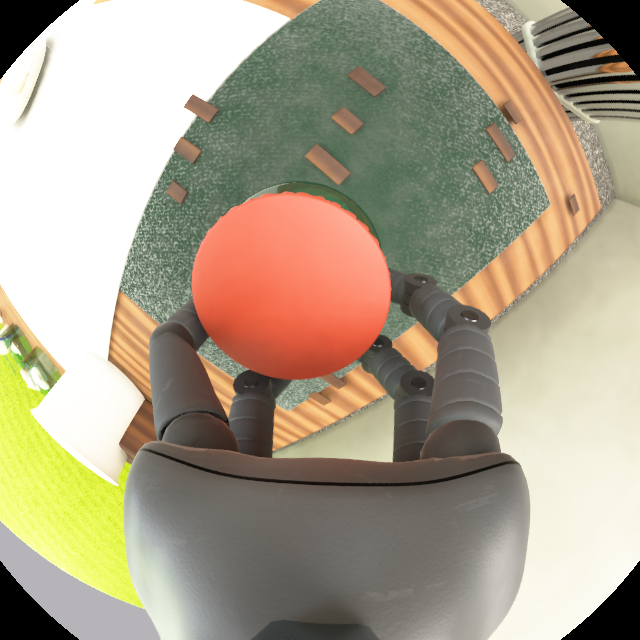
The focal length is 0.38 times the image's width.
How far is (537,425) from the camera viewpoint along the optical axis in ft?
2.06

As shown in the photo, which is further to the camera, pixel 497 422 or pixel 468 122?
pixel 468 122

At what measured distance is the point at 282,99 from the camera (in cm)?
18.0

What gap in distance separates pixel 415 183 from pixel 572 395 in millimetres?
1072

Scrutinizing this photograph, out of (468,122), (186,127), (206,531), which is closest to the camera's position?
(206,531)

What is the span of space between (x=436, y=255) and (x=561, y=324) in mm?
1130

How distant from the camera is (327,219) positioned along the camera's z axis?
0.06 m

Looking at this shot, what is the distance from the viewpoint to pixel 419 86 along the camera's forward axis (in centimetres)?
15.7

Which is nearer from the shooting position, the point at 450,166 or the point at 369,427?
the point at 450,166

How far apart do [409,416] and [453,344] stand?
36 millimetres

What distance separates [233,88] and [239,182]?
122 millimetres

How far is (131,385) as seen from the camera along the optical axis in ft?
1.52

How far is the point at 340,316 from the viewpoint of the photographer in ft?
0.26

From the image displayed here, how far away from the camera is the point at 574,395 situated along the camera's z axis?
0.54 metres

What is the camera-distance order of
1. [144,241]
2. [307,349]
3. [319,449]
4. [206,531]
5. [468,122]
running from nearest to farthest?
1. [206,531]
2. [307,349]
3. [468,122]
4. [144,241]
5. [319,449]

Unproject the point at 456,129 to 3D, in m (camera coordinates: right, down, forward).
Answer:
(0.153, -0.214, 0.180)

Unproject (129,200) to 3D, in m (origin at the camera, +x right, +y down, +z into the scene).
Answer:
(-0.272, -0.171, 0.239)

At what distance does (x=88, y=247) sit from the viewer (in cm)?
27.6

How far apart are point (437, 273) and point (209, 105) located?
13.69 inches

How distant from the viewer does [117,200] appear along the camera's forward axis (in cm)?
23.7

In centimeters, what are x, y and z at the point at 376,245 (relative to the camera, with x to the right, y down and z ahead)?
(1.7, -2.2, 6.7)

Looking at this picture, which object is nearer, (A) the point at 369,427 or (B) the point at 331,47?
(B) the point at 331,47

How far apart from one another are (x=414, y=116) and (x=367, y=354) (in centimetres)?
25.5
